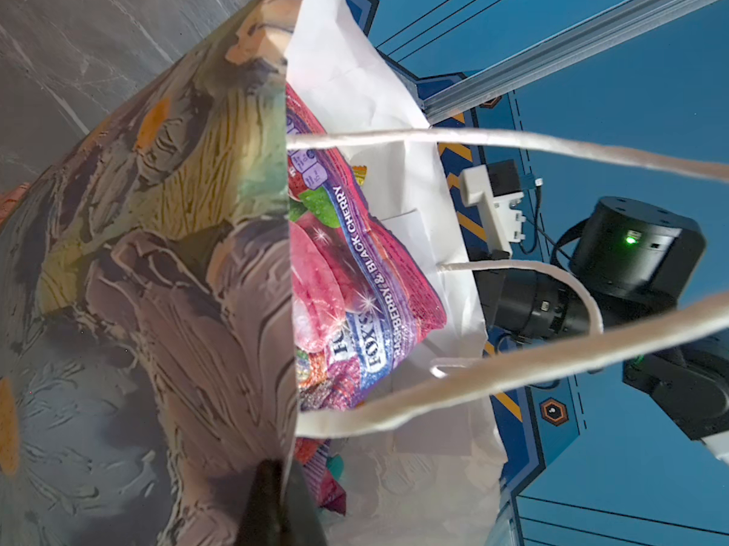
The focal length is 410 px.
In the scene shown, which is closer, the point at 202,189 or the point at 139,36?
the point at 202,189

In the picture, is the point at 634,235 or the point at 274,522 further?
the point at 634,235

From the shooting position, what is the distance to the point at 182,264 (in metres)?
0.091

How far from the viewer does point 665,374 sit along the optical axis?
0.364 m

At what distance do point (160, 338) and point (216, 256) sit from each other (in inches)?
1.12

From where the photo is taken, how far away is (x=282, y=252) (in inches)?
3.16

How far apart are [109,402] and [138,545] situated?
0.036 meters

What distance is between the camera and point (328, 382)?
15.4 cm

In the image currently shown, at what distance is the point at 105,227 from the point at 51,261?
0.119 feet

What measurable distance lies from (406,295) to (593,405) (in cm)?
76.7

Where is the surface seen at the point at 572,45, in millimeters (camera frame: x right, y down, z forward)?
(357, -382, 800)

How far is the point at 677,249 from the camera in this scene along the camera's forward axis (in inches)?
13.95

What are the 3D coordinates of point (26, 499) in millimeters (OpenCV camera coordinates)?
(-125, 79, 133)

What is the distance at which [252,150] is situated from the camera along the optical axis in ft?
0.272

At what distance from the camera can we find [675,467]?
30.64 inches

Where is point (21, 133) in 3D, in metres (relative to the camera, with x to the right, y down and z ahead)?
(-0.252, -0.096, 0.252)

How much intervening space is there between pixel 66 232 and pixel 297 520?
11.0cm

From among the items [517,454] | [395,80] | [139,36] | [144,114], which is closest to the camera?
[144,114]

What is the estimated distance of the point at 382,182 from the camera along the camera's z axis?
229mm

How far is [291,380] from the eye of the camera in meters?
0.080

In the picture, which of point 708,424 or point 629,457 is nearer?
point 708,424

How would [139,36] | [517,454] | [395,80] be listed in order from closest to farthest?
[395,80] < [139,36] < [517,454]

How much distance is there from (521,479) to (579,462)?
10.9 centimetres
